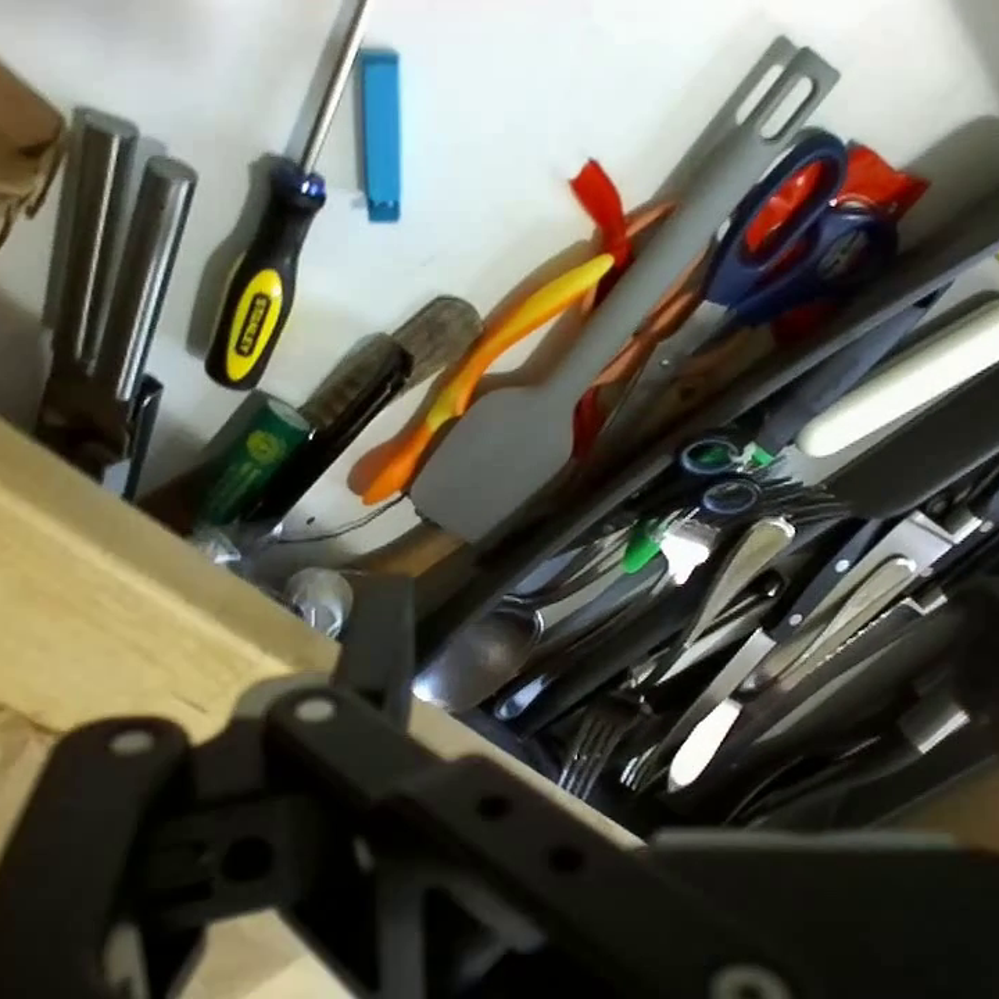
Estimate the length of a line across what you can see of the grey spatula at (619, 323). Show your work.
True size ~ 24.1 cm
Endpoints: (438, 524), (819, 104)
Apparent size = sqrt((819 - 438)**2 + (524 - 104)**2) = 567 px
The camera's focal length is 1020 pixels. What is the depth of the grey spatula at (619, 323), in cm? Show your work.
Distance = focal length * true size / apparent size = 1020 * 24.1 / 567 = 43.4 cm
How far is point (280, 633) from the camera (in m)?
0.31
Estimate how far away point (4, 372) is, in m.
0.44
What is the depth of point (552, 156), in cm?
40.3
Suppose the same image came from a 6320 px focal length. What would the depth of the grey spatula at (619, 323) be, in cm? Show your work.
Distance = focal length * true size / apparent size = 6320 * 24.1 / 567 = 268.6 cm
